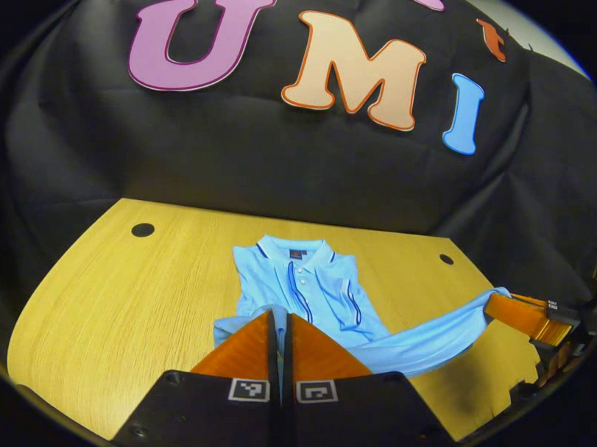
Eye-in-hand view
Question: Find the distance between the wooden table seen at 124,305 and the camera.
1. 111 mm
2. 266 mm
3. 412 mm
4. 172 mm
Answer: 2. 266 mm

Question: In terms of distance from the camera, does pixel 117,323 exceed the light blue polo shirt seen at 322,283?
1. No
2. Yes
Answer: 1. No

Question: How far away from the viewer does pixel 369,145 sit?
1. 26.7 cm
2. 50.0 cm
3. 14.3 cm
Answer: 2. 50.0 cm

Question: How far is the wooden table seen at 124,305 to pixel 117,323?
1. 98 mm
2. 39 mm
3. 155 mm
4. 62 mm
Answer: 2. 39 mm

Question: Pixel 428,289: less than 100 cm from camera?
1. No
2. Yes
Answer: 2. Yes

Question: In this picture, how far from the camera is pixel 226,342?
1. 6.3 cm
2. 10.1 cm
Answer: 2. 10.1 cm

